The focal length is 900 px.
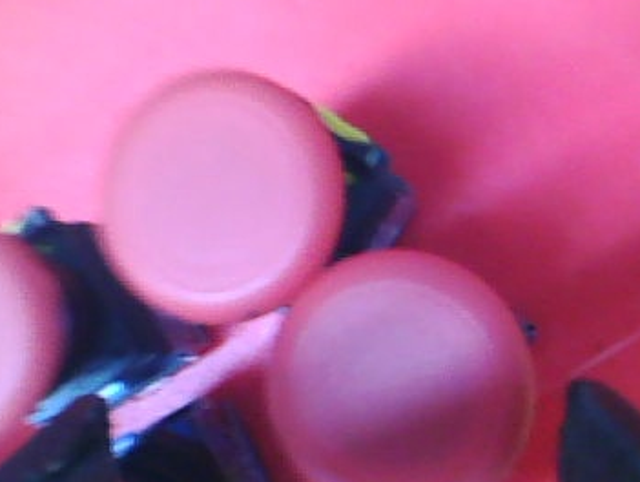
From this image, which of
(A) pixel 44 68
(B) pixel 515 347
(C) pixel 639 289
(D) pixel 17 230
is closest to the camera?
(B) pixel 515 347

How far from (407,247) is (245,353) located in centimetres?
4.5

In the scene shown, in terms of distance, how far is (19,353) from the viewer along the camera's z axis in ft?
0.45

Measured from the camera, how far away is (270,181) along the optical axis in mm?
130

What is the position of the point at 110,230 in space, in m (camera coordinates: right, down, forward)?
(-0.032, -0.002, 0.137)

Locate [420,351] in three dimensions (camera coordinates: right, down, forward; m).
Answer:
(0.014, 0.015, 0.125)

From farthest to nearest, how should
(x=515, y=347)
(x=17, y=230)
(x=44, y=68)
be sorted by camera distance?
(x=44, y=68), (x=17, y=230), (x=515, y=347)

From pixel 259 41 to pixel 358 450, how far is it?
11.5cm

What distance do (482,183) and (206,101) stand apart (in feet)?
0.28

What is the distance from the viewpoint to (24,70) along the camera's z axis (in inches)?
8.76

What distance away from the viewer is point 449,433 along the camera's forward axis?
0.12 meters

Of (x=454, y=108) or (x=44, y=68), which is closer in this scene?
(x=454, y=108)

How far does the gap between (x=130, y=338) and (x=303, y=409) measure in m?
0.06

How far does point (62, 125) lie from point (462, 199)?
0.10 meters

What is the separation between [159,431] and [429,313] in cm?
8.0

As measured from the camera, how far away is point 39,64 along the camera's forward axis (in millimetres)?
222

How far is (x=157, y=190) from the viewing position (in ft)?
0.44

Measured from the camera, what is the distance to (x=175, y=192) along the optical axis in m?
0.13

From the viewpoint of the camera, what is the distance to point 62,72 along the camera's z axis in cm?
22.0

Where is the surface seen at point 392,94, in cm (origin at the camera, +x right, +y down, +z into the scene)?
(1.7, -3.4, 20.4)

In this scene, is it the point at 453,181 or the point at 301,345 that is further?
the point at 453,181

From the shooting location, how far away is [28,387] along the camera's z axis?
13.9cm

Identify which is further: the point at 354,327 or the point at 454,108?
the point at 454,108
